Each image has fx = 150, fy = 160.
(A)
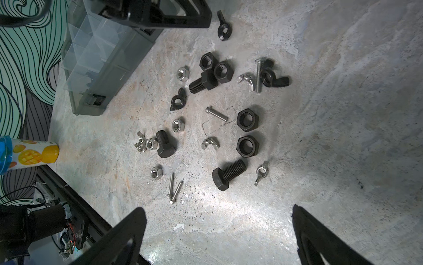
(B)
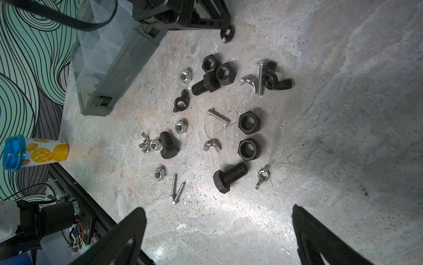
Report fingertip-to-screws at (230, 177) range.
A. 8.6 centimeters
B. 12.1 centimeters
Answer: A
